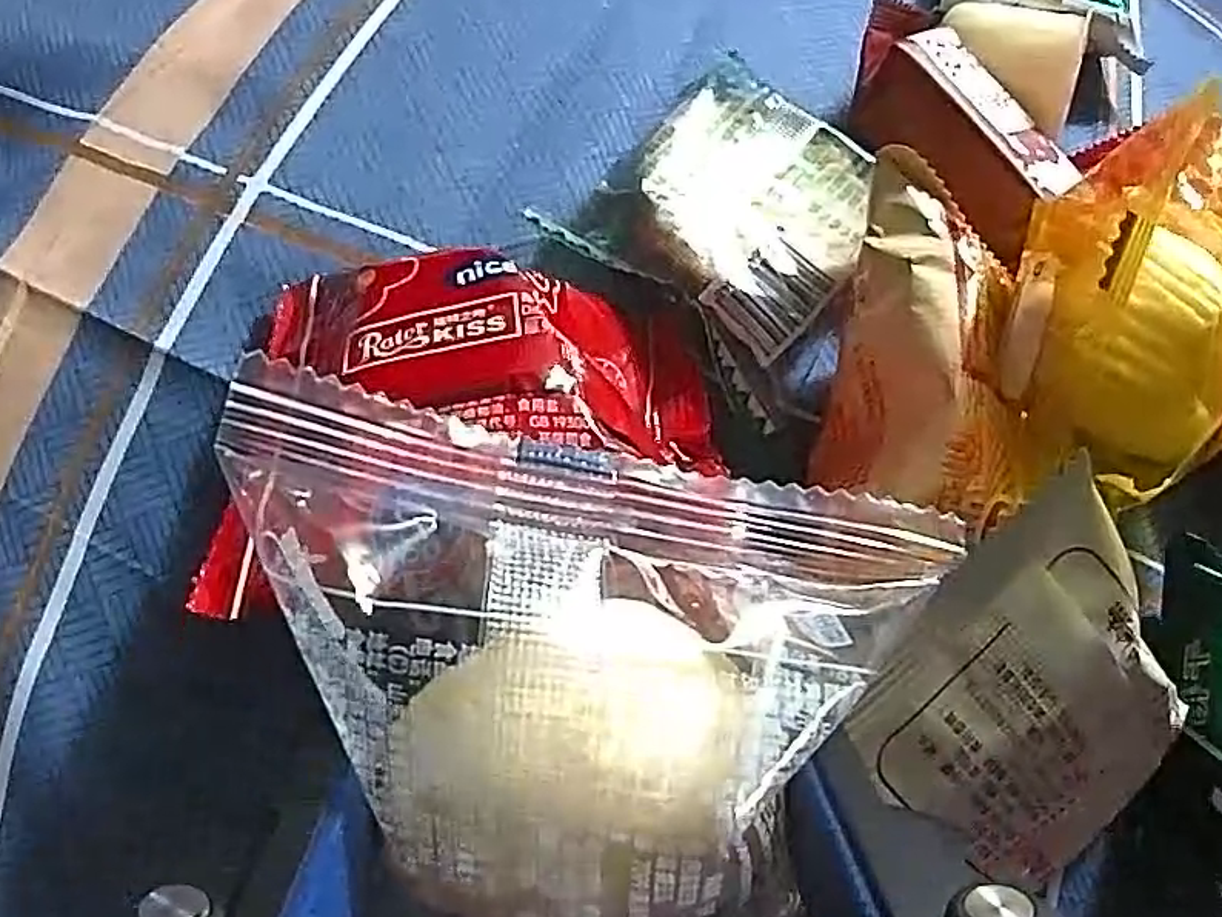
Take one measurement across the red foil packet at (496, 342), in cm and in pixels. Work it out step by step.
True size ≈ 7.5 cm
Opposite edges: (302, 282), (710, 409)
Size in the image = √((710 - 302)² + (409 - 282)²) = 427 px
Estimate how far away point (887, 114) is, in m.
0.186
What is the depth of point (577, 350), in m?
0.145
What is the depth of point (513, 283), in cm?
14.5
